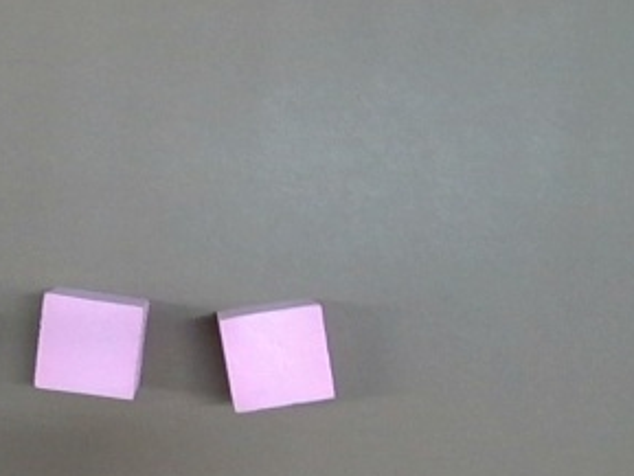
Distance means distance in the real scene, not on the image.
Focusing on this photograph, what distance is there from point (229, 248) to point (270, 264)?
1.18 inches

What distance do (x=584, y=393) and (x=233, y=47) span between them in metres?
0.34

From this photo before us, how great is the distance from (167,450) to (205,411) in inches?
1.49

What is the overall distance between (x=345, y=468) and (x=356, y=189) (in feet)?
0.63

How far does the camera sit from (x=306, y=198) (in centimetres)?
58.1

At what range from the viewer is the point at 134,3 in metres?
0.57

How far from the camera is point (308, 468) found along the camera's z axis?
0.58 m

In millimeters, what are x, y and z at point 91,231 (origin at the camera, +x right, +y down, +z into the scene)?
(-153, -5, 562)

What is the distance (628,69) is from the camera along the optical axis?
609 millimetres

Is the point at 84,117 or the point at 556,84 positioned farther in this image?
the point at 556,84

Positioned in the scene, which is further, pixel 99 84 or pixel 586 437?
pixel 586 437

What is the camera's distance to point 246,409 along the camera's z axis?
51.7 centimetres

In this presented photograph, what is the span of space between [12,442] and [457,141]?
366 mm

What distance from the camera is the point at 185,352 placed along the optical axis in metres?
0.57

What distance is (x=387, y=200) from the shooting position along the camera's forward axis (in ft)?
1.93

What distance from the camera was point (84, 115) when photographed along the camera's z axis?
0.56 meters

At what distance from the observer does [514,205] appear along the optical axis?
599 mm

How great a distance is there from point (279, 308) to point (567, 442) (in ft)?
0.73

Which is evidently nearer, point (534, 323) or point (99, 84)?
point (99, 84)

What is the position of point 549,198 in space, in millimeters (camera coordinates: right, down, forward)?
(153, -25, 603)

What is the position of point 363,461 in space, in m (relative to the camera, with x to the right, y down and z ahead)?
(0.031, 0.155, 0.586)
